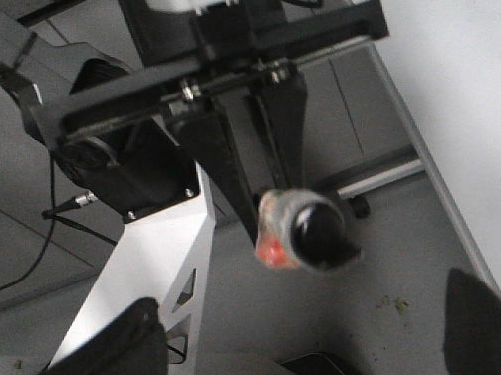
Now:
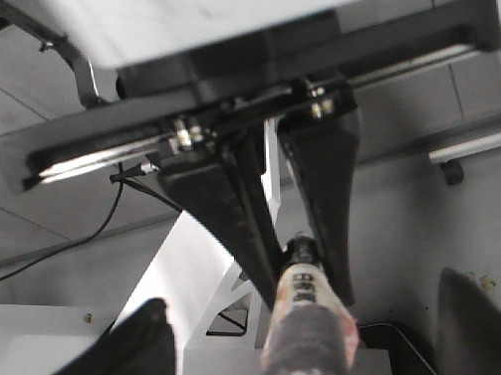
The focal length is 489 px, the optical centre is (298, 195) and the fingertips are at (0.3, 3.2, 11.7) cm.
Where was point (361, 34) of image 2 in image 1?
[300, 22]
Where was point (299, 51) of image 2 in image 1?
[265, 32]
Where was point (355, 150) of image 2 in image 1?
[304, 105]
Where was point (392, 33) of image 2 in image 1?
[321, 22]
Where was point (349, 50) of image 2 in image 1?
[295, 32]
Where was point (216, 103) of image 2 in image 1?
[209, 69]
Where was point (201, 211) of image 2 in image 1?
[200, 151]
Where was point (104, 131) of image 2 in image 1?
[125, 95]
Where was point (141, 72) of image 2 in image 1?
[158, 45]
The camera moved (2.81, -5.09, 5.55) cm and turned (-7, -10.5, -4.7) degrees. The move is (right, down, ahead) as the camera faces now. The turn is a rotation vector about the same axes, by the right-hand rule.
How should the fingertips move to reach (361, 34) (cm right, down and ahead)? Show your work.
Same point in image 1: (300, 22)
Lens distortion: small
Without the rotation = (300, 22) rotated by (7, 10.5, 4.7) degrees = (411, -49)
Parallax in y = -49 - 34 = -83 px
Pixels from centre = -49 - 195 = -244 px
Depth = (focal length · move down - pixels from centre · move ahead) / parallax = (489 · (-5.09) - (-244) · 5.55) / (-83) = (-2489.01 - (-1354.2)) / (-83) = -1134.81 / (-83) = 13.7 cm
Right of the camera = (x - centre x) · depth / focal length = (361 - 298) · 13.7 / 489 = 1.8 cm
Down from the camera = (y - centre y) · depth / focal length = (34 - 195) · 13.7 / 489 = -4.5 cm
Offset = (right, down, depth) - fingertips = (1.8, -4.5, 13.7) - (0.3, 3.2, 11.7) = (1.5, -7.7, 2.0) cm
If I closed now, would that point be between the fingertips? no
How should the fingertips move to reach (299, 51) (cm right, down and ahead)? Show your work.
Same point in image 1: (265, 32)
Lens distortion: small
Without the rotation = (265, 32) rotated by (7, 10.5, 4.7) degrees = (372, -38)
Parallax in y = -38 - 51 = -89 px
Pixels from centre = -38 - 195 = -233 px
Depth = (focal length · move down - pixels from centre · move ahead) / parallax = (489 · (-5.09) - (-233) · 5.55) / (-89) = (-2489.01 - (-1293.15)) / (-89) = -1195.86 / (-89) = 13.4 cm
Right of the camera = (x - centre x) · depth / focal length = (299 - 298) · 13.4 / 489 = 0.0 cm
Down from the camera = (y - centre y) · depth / focal length = (51 - 195) · 13.4 / 489 = -3.9 cm
Offset = (right, down, depth) - fingertips = (0.0, -3.9, 13.4) - (0.3, 3.2, 11.7) = (-0.3, -7.1, 1.7) cm
If I closed now, would that point be between the fingertips? no
